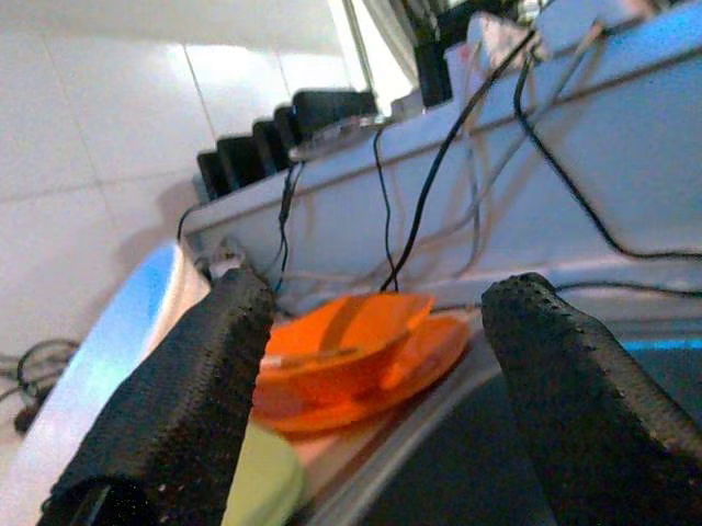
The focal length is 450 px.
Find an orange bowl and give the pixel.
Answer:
(341, 341)

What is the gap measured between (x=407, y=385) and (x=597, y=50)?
31.8cm

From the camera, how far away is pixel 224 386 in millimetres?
69

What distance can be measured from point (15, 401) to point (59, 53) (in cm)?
60.2

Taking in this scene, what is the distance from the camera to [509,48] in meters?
0.43

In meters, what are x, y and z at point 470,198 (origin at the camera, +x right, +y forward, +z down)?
(0.132, 0.484, -0.066)

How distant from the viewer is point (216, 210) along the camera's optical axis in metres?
0.81

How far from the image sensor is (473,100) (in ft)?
1.36

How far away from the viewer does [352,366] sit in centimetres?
34.3

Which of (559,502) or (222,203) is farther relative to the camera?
(222,203)

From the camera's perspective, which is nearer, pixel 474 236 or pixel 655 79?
pixel 655 79

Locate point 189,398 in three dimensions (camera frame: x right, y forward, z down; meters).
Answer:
(-0.023, 0.061, 0.020)

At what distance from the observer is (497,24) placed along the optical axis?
0.43 m

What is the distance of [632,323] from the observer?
0.37 metres

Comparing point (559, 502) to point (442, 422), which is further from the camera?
point (442, 422)

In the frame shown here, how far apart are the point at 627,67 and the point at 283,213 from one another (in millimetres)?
443

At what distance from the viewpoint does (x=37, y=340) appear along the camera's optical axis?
71.7 cm

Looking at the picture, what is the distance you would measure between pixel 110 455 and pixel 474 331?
0.42 meters
